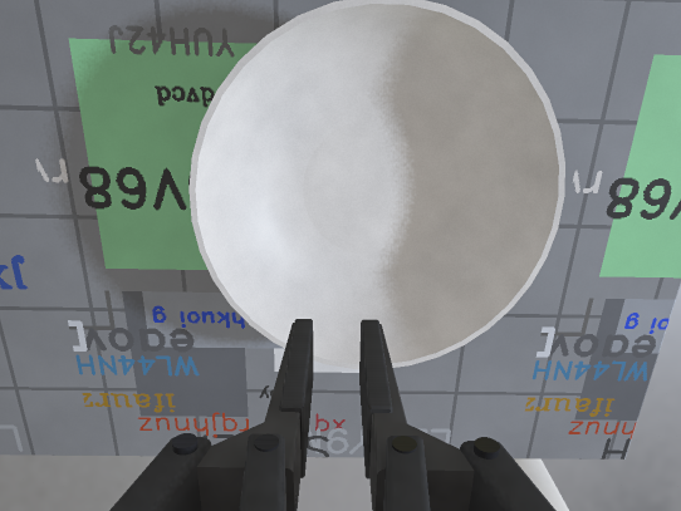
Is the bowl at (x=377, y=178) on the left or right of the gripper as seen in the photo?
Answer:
Right.
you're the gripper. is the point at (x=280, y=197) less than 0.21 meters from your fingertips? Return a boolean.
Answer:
True
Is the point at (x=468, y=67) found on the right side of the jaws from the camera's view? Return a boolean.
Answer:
True
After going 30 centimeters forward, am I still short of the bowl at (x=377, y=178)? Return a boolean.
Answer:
False
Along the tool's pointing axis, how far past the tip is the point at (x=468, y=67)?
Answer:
140 millimeters.
